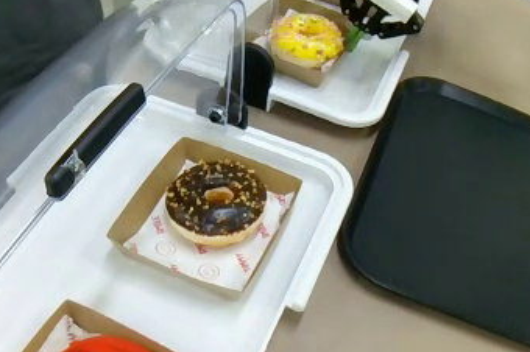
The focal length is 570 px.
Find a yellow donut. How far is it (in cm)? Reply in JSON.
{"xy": [306, 38], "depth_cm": 68.4}
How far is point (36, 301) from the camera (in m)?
0.463
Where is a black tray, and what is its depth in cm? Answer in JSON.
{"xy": [468, 220], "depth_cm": 56.3}
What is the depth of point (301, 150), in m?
0.577
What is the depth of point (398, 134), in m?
0.635
